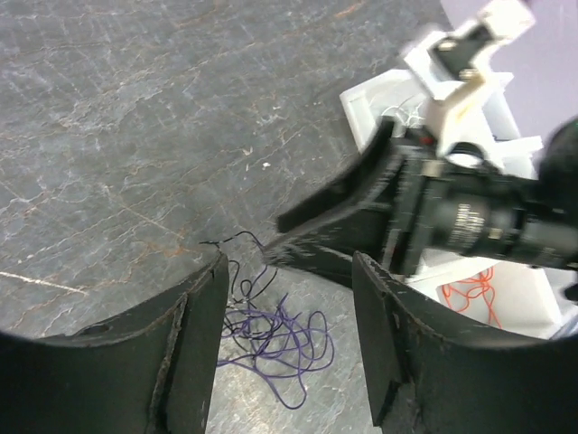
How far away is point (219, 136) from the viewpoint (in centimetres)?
37.2

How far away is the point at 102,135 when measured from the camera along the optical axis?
0.32 metres

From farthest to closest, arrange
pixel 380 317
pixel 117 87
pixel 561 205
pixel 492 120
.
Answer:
pixel 492 120, pixel 117 87, pixel 561 205, pixel 380 317

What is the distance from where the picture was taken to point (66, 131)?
0.995 ft

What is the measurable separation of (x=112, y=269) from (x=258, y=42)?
310 millimetres

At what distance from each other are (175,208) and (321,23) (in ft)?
1.12

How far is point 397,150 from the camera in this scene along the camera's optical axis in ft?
0.62

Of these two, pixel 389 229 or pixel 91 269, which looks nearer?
pixel 389 229

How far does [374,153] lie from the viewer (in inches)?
9.90

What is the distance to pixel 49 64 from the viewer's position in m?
0.31

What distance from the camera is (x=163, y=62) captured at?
363 millimetres

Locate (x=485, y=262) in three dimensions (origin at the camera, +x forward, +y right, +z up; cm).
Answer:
(39.9, 21.7, -5.1)

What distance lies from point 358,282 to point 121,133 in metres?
0.28

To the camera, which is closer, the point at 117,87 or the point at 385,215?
the point at 385,215

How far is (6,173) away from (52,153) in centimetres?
3.6

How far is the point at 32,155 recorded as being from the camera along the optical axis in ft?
0.94

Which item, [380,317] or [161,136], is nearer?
[380,317]

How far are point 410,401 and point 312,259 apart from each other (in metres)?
0.16

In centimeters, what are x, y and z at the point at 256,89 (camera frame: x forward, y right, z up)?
(41.0, -4.5, 14.9)

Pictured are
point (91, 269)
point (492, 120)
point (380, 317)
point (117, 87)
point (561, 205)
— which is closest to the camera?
point (380, 317)

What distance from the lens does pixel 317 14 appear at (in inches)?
19.36

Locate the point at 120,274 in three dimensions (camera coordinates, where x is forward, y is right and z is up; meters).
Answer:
(0.296, -0.146, -0.048)

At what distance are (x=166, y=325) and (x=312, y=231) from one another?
153mm
